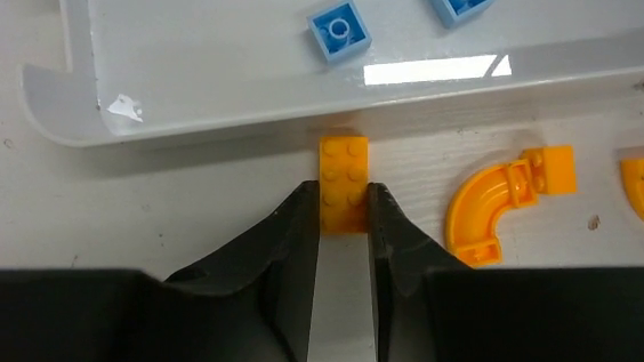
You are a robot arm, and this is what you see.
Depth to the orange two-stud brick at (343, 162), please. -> 14.7 cm
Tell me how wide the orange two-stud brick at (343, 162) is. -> 1.5 cm
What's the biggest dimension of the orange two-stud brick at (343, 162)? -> 3.2 cm
